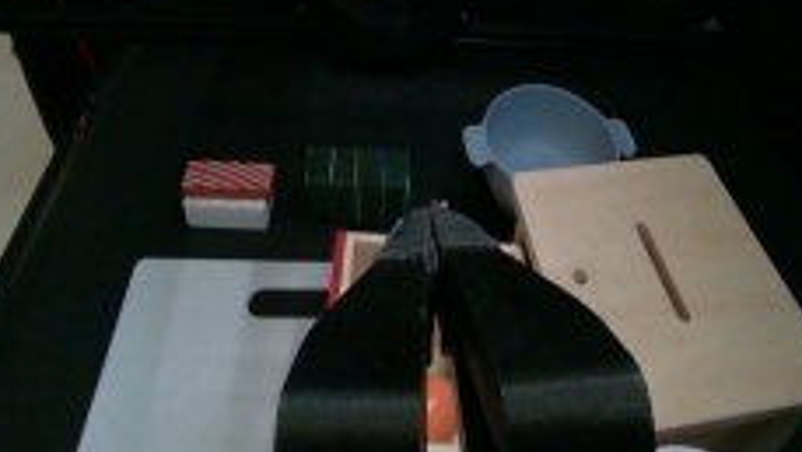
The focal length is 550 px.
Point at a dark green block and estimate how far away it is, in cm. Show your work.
Location: (358, 173)
Opposite edges: (306, 185), (407, 190)
Span in the image = √((407 − 306)² + (190 − 185)²) = 101 px
Actual span ≈ 8.8 cm
Depth = focal length × actual span ÷ span in the image = 550 × 8.8 ÷ 101 = 47.9 cm
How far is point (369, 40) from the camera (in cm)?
63.5
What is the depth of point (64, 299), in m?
0.436
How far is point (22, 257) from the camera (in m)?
0.461
